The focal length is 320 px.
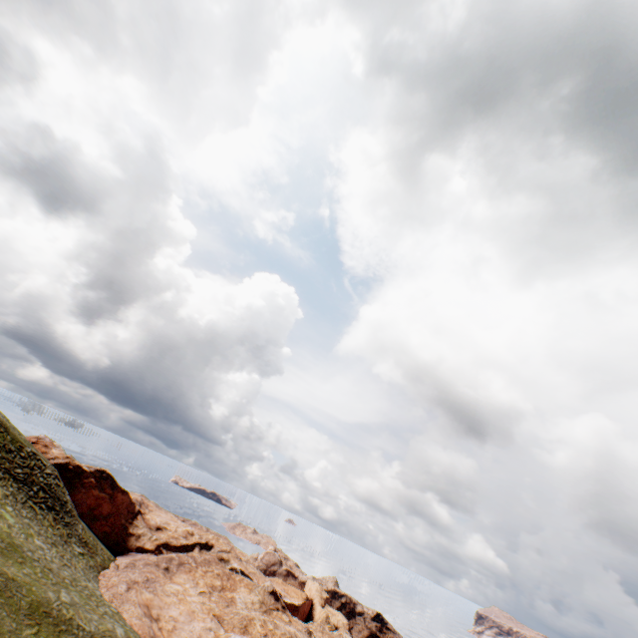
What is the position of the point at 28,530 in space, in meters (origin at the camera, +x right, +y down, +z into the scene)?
(-26.70, 19.47, 29.31)

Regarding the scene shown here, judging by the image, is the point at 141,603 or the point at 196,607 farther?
the point at 196,607

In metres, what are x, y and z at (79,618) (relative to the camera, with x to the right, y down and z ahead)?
(-16.48, 20.59, 21.92)

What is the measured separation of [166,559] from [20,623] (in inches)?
1404

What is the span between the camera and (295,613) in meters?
64.5

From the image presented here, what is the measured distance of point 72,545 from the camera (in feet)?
113

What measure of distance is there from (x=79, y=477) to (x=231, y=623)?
30755 mm

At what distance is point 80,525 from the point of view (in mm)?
39000

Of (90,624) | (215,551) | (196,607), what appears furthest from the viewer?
(215,551)

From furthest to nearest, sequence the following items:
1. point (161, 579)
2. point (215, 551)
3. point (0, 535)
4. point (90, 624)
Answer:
point (215, 551) → point (161, 579) → point (0, 535) → point (90, 624)

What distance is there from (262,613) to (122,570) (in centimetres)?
2413

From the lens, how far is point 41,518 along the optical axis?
33438 millimetres

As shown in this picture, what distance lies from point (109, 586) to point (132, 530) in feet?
96.4

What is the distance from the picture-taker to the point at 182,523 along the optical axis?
78.1 m

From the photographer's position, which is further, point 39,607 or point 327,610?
point 327,610

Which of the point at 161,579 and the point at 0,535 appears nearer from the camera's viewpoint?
the point at 0,535

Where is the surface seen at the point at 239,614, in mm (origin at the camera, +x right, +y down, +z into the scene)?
(-10784, 40219, 43406)

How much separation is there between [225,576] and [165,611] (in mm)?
22894

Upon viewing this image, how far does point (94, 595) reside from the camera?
1120 inches

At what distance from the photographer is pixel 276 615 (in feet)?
163

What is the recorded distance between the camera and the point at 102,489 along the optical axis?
52.0 m

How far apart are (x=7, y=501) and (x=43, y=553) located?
300 inches

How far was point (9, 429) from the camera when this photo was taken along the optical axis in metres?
39.1
